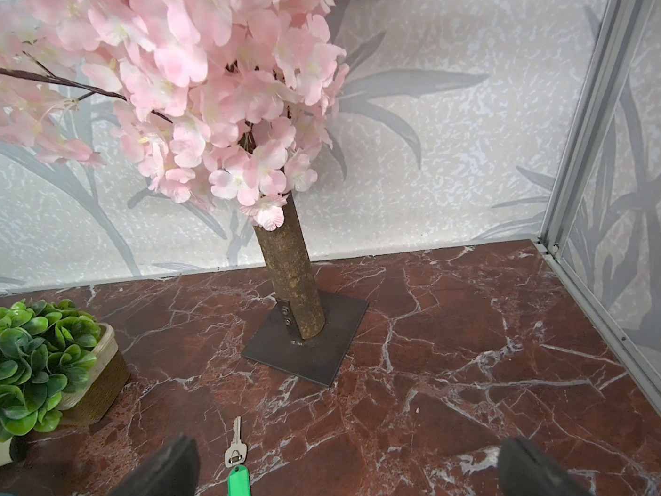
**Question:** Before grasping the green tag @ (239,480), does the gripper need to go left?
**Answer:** yes

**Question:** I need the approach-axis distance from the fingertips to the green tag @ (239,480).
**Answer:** Around 14.1 centimetres forward.

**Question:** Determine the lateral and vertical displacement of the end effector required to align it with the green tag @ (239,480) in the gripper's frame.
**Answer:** It's 11.4 centimetres left and 24.7 centimetres down.

